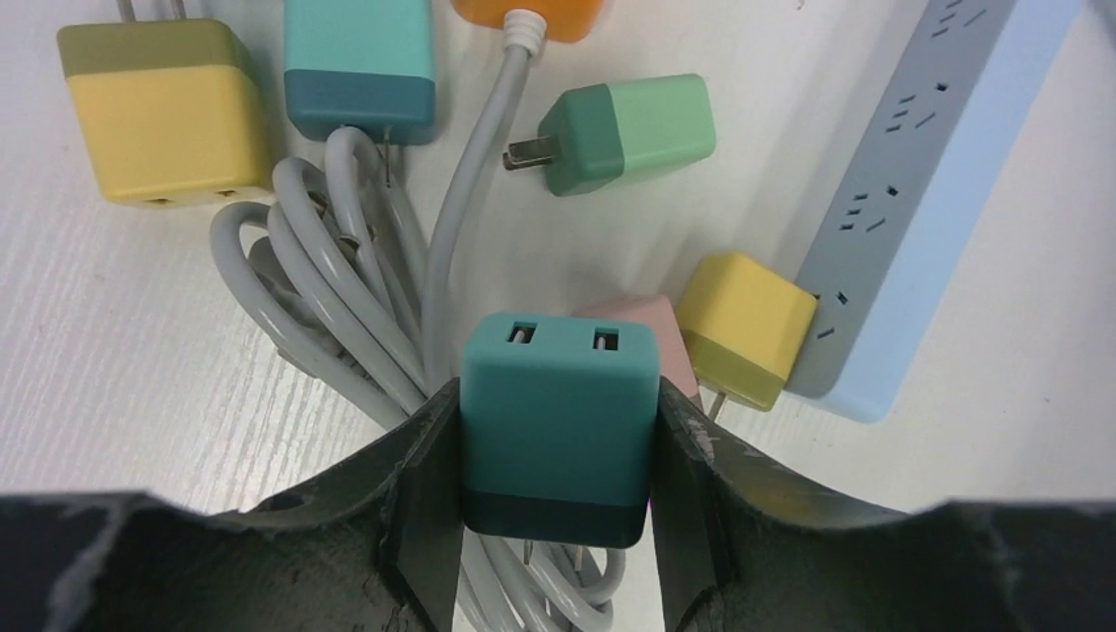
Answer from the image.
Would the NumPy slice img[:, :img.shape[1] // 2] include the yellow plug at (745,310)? no
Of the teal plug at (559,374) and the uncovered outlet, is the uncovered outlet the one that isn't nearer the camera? yes
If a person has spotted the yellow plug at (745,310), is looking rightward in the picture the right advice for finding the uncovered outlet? yes
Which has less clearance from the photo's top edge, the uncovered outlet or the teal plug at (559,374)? the uncovered outlet
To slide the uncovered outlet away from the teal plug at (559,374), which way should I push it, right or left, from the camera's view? right
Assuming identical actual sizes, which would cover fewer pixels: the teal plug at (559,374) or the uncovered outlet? the uncovered outlet
